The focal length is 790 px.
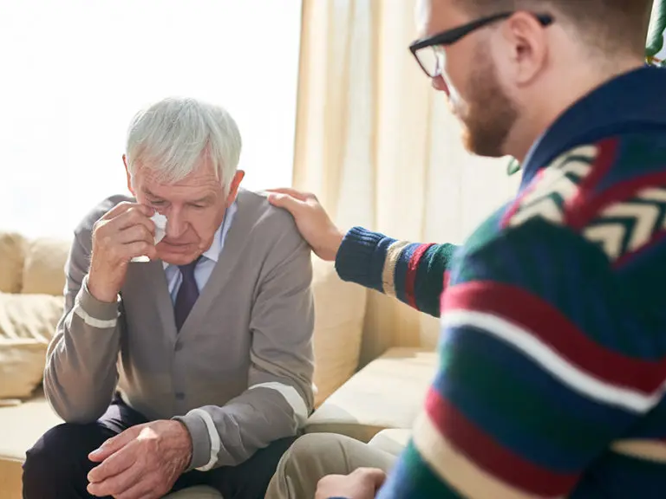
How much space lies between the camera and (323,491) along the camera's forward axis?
99cm

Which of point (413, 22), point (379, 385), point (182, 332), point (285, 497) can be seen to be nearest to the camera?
point (285, 497)

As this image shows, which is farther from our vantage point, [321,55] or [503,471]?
[321,55]

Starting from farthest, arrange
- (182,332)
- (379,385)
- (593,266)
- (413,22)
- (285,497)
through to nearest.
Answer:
(413,22) → (379,385) → (182,332) → (285,497) → (593,266)

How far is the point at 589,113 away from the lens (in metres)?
0.78

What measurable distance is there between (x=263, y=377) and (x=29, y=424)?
40.8 inches

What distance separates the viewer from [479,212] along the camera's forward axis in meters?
2.87

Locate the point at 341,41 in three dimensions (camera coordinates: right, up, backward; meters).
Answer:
(0.03, 0.75, -2.86)

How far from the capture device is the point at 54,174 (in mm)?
3263

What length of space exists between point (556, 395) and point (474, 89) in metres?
0.38

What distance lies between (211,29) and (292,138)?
530 mm

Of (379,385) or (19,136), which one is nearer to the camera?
(379,385)

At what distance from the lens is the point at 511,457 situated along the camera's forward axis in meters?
0.69

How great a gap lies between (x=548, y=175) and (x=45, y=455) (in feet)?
3.84

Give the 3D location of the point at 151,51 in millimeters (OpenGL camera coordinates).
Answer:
(-724, 790, -3126)

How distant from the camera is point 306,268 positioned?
68.1 inches

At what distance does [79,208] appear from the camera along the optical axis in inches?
128

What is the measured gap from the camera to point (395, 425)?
2032 millimetres

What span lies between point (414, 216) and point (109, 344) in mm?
1577

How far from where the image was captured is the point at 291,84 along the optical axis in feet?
9.93

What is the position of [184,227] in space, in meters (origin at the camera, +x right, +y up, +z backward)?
(-0.30, 0.04, -1.59)

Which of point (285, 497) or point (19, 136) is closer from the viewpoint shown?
point (285, 497)

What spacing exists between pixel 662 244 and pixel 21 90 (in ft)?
10.2
